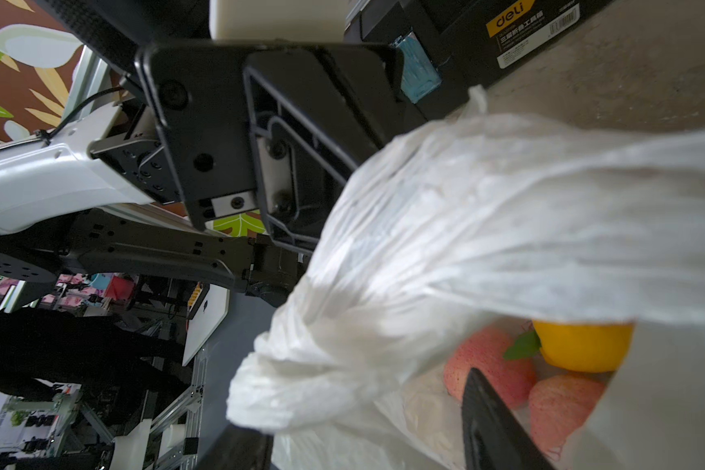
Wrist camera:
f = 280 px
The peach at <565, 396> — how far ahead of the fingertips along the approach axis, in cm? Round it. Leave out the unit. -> 6
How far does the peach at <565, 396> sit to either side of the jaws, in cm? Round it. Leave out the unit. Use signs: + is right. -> +14
